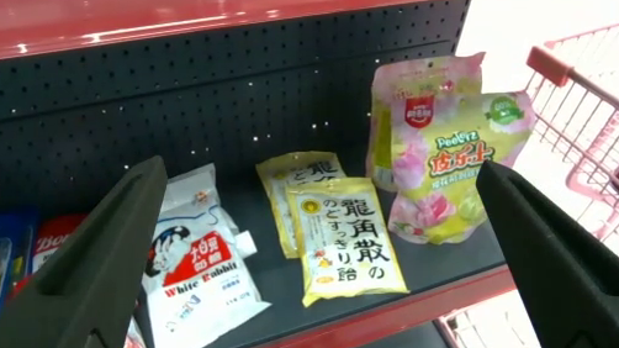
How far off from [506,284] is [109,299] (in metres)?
0.576

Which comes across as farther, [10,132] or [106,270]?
[10,132]

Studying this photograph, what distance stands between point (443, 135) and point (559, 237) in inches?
15.98

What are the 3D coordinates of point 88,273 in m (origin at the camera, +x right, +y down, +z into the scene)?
(-0.046, 0.021, 0.082)

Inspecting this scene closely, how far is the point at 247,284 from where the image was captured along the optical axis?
48.4 centimetres

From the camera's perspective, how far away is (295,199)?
58.1cm

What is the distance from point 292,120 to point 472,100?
26.3 centimetres

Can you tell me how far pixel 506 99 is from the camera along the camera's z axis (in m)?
0.491

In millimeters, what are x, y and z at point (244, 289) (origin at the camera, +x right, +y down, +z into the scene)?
(-78, 139, 480)

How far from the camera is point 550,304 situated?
0.308ft

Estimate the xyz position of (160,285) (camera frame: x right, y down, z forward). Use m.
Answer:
(-0.175, 0.131, 0.464)

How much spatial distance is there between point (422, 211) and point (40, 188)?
52.1cm

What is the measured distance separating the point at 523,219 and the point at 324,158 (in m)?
0.557

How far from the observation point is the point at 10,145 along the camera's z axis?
1.630 ft

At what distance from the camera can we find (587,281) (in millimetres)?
83

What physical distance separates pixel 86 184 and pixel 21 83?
163 millimetres

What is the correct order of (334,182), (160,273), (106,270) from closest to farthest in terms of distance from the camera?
(106,270) → (160,273) → (334,182)

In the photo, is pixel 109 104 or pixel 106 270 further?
pixel 109 104

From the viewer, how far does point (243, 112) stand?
595mm

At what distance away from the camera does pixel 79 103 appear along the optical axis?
499mm

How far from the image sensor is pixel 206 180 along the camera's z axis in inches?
22.03

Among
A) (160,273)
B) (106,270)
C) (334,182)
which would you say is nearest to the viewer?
(106,270)
